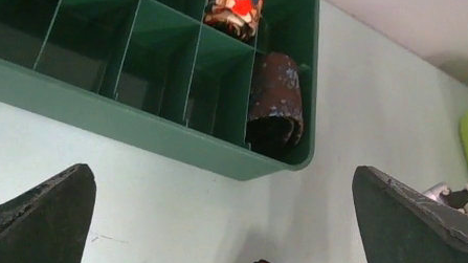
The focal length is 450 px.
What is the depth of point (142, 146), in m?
0.400
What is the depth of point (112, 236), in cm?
37.3
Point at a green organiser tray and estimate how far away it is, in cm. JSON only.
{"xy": [94, 107], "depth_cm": 33.4}
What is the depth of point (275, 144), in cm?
42.4
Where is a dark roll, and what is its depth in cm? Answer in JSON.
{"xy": [277, 102], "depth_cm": 39.6}
